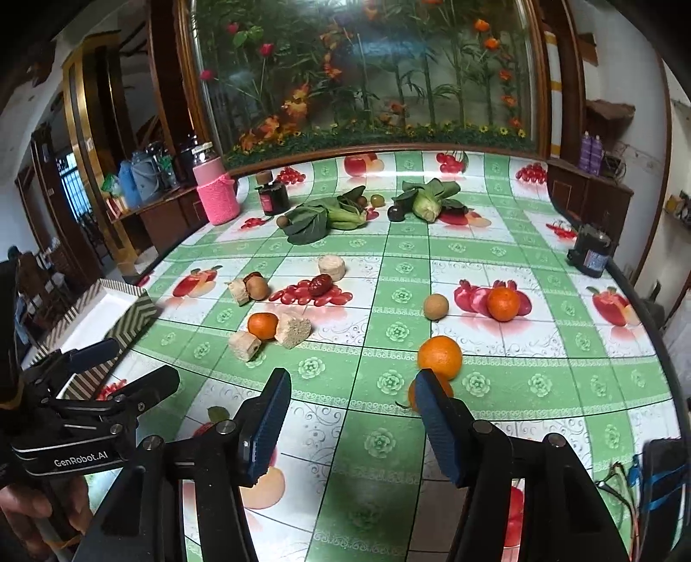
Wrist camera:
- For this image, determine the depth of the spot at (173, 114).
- Depth: 1.030 m.
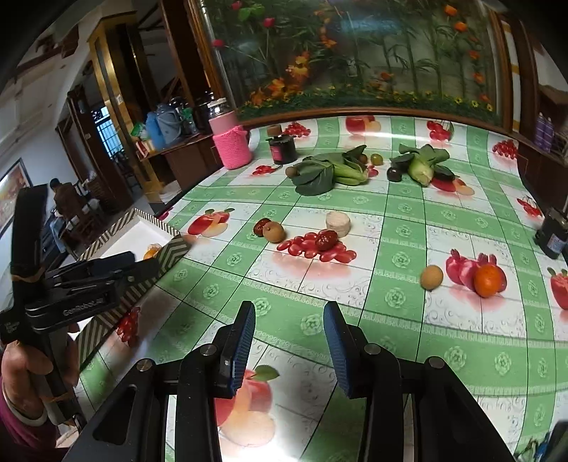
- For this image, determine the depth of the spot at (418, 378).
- Depth: 0.060 m.
